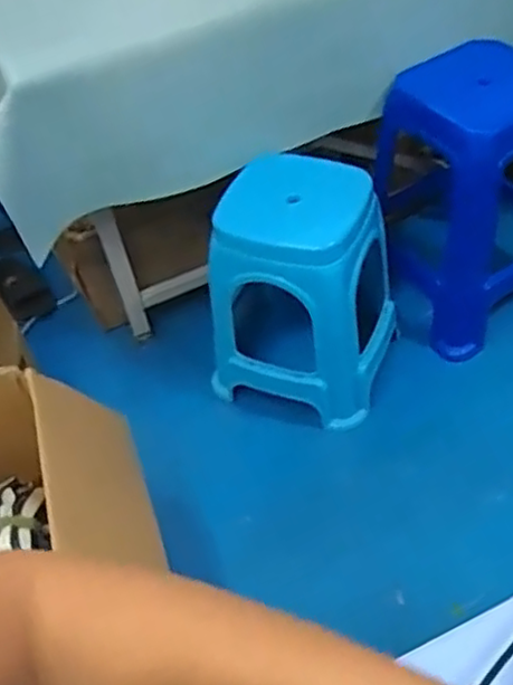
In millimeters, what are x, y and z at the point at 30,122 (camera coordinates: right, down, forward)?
(-354, -347, 1193)

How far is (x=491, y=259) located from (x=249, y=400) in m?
0.604

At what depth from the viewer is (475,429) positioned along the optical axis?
1.542 m

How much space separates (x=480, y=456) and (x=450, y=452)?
0.062 metres

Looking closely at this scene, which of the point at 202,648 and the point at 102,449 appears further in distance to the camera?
the point at 102,449

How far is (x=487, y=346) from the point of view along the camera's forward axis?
1.654 meters

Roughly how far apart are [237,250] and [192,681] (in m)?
1.108

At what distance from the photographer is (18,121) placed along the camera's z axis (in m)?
1.202

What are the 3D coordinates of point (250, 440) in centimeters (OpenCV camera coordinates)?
(-1.1, 22.3, 164.4)

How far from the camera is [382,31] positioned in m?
1.388

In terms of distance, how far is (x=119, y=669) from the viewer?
296 mm

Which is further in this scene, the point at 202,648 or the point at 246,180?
the point at 246,180

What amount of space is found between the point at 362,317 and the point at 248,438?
37.4 cm

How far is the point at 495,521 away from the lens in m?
1.469

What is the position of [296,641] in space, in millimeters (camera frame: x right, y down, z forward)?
(18, 131, 316)

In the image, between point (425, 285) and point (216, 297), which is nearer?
point (216, 297)

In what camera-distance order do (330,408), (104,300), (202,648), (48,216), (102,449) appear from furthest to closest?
(104,300), (330,408), (48,216), (102,449), (202,648)

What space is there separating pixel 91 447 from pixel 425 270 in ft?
2.711

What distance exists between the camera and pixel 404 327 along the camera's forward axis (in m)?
1.700

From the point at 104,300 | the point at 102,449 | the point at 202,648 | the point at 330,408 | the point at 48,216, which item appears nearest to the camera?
the point at 202,648

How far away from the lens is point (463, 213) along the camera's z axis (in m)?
1.493

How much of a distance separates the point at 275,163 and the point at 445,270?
44.4 centimetres

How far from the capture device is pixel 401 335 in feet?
5.597
